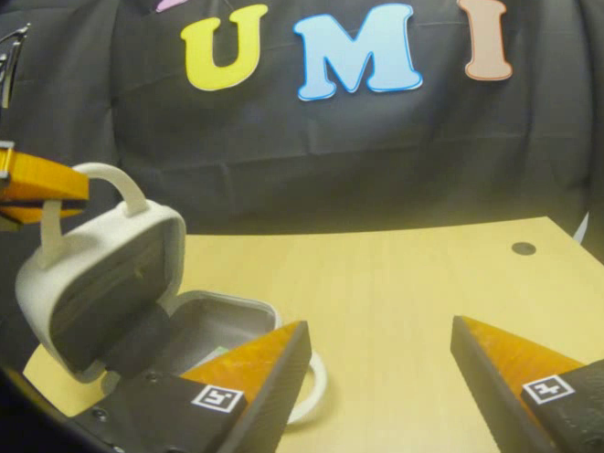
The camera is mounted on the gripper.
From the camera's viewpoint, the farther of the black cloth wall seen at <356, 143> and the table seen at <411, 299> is the black cloth wall.
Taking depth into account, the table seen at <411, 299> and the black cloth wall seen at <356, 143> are 19 inches apart.
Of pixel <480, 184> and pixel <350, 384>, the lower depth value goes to pixel <350, 384>.
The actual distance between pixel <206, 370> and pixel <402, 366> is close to 13 inches.
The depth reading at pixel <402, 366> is 13 inches.
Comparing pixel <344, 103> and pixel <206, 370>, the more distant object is pixel <344, 103>.
